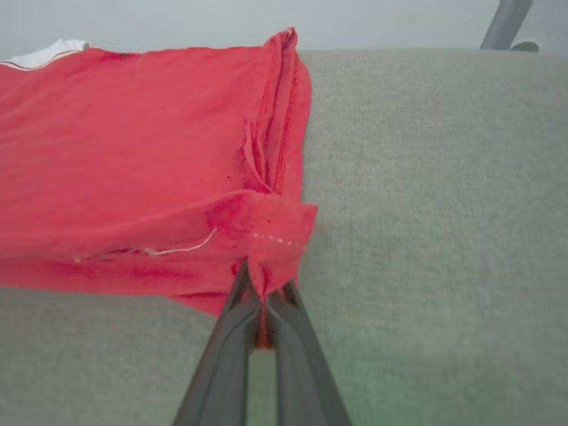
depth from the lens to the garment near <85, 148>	0.209 m
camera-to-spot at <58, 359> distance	0.146 m
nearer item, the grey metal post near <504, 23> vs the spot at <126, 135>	the spot at <126, 135>
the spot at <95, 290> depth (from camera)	0.156 m
